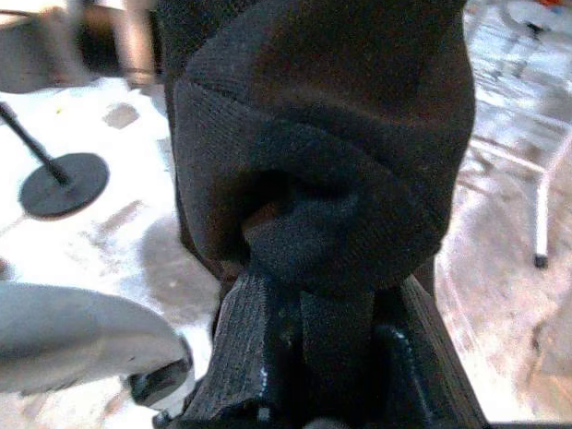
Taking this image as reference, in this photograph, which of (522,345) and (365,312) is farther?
(522,345)

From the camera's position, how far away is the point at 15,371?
0.958 ft

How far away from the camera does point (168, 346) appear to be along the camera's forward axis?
0.467 m

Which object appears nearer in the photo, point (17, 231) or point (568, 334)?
point (568, 334)

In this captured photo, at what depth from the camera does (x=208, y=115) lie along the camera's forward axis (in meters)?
0.060

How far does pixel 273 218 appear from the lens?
6.3cm

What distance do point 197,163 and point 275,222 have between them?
0.017m

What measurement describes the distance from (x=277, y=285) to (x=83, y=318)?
0.347 m

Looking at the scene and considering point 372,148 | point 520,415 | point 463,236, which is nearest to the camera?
point 372,148

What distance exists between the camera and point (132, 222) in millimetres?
1162

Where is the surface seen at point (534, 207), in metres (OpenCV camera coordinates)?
(0.672, -0.020, 1.004)

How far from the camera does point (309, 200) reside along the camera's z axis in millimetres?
59

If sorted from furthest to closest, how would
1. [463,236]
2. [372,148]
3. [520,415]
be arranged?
1. [463,236]
2. [520,415]
3. [372,148]

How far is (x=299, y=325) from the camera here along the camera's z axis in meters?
0.063

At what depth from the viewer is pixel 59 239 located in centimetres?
115.2

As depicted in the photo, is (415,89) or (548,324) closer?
(415,89)

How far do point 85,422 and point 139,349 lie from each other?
614 mm

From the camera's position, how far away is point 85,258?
1.100 m

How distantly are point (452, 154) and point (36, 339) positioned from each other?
34.8cm

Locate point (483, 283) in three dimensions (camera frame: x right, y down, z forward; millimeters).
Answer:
(476, 166, 896)

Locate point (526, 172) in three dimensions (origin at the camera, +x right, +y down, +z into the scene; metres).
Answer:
(0.695, -0.123, 1.074)

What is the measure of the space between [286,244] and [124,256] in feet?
3.724

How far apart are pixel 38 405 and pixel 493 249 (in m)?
1.163
